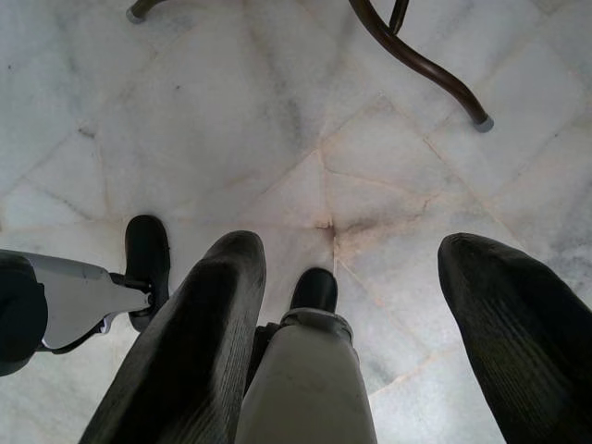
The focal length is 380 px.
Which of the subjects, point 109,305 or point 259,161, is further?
point 259,161

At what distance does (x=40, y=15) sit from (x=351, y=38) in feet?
1.84

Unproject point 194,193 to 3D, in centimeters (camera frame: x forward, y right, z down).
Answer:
(64.3, -17.5, -4.4)

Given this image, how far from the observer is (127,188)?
0.65 meters

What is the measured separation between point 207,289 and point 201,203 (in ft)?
1.95

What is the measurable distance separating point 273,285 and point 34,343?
0.36 m

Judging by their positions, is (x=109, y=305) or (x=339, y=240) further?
(x=339, y=240)

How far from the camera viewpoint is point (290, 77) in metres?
0.64

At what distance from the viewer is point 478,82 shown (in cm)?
62.0

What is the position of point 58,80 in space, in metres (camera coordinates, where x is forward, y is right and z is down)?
(0.663, -0.425, -0.251)

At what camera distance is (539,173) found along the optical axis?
61.4 centimetres

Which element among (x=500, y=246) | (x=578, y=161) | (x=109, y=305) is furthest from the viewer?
(x=578, y=161)

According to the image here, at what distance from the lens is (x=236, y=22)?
2.119ft

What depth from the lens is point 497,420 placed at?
2.94 inches

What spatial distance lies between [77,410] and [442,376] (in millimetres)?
640

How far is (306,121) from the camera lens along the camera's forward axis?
0.63m

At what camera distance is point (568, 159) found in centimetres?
61.2

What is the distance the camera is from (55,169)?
2.160 ft

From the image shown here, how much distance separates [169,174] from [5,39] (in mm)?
394

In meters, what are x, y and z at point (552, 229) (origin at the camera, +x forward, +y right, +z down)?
(0.611, 0.425, 0.017)

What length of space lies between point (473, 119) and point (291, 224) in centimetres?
33.7

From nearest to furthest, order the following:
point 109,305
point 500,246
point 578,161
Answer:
1. point 500,246
2. point 109,305
3. point 578,161

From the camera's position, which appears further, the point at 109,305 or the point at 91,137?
the point at 91,137
